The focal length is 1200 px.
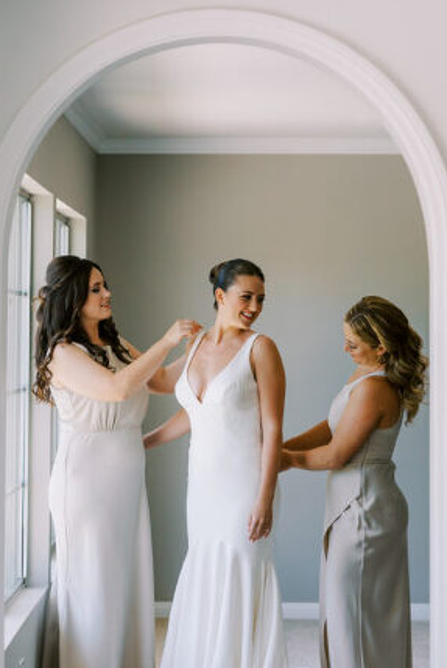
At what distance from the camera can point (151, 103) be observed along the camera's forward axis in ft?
19.1

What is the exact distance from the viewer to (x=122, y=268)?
279 inches

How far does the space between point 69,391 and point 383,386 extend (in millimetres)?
1160

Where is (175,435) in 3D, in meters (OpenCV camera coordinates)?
(-0.20, 0.42, 5.05)

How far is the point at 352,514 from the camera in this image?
4452 millimetres

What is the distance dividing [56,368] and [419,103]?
5.57 ft

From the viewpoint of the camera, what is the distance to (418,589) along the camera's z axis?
23.6ft

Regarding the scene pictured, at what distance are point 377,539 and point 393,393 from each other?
535 millimetres

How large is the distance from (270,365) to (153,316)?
2826 mm

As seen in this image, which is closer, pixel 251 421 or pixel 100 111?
pixel 251 421

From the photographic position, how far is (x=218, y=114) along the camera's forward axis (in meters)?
6.19

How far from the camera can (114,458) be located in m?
4.52

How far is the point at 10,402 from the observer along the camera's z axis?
4.80 meters

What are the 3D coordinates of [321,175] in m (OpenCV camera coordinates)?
(0.58, -0.94, 7.09)

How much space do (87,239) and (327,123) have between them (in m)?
1.47

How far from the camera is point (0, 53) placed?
3.46 meters

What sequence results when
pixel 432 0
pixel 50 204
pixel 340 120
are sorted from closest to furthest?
pixel 432 0
pixel 50 204
pixel 340 120

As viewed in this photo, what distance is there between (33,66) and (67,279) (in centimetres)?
110

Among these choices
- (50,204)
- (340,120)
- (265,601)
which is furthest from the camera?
(340,120)

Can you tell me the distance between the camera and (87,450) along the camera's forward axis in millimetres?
4489

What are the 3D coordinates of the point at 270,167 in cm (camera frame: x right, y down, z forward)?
(28, -99, 707)

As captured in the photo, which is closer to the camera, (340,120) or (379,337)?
(379,337)
